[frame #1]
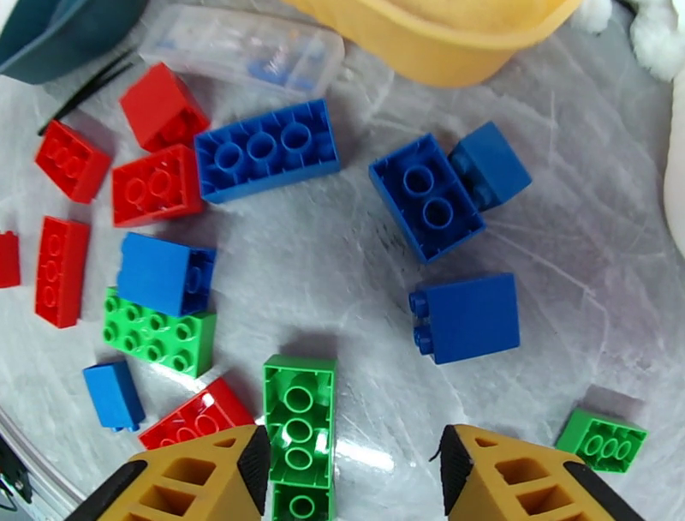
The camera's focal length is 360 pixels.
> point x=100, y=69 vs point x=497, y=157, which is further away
point x=100, y=69
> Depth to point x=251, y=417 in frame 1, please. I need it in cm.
17.3
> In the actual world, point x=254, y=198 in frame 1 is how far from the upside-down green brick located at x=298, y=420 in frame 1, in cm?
10.9
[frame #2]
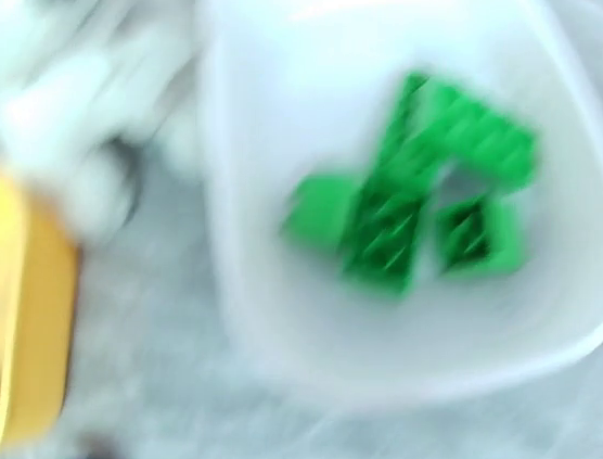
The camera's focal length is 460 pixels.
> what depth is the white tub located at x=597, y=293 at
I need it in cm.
15.1
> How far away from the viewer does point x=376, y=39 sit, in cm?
25.8
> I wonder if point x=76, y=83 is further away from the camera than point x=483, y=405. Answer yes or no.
no
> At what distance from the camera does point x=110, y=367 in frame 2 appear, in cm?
22.8
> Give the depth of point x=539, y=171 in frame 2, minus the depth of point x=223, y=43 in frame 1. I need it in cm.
5.4
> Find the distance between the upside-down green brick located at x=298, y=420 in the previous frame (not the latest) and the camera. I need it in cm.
15.7
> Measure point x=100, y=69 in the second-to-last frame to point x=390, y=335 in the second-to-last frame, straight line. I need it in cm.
26.3
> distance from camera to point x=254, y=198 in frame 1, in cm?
17.3
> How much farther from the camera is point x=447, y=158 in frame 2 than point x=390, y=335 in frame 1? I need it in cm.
2.8
